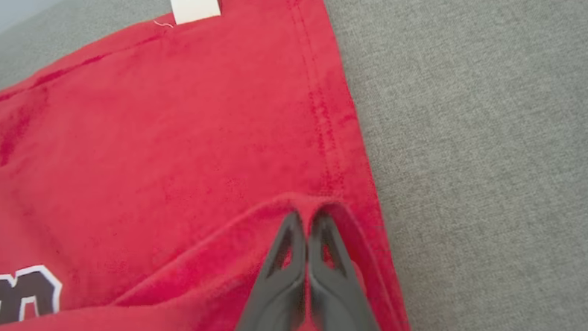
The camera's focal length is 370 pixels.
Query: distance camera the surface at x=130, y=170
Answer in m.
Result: 0.184 meters
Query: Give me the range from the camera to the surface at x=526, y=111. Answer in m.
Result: 0.139 meters
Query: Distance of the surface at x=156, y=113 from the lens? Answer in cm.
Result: 19.4 centimeters
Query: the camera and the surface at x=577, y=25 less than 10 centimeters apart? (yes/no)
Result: no
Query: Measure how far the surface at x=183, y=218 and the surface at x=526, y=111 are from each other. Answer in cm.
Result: 14.8 centimeters
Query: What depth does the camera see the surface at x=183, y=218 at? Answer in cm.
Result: 16.3 centimeters
